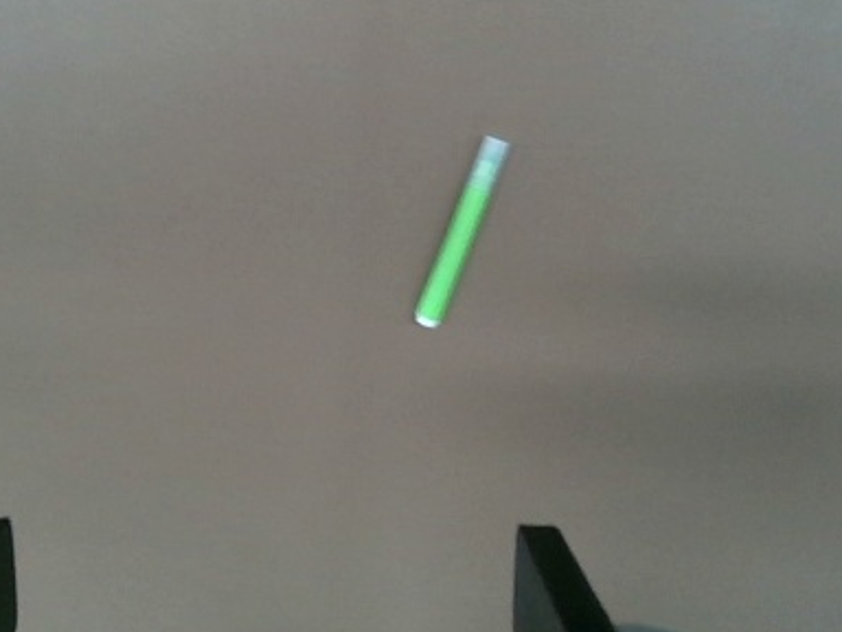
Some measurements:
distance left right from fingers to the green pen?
Right: 0.11 m.

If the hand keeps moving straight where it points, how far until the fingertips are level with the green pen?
Around 0.39 m.

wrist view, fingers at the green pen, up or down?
Up.

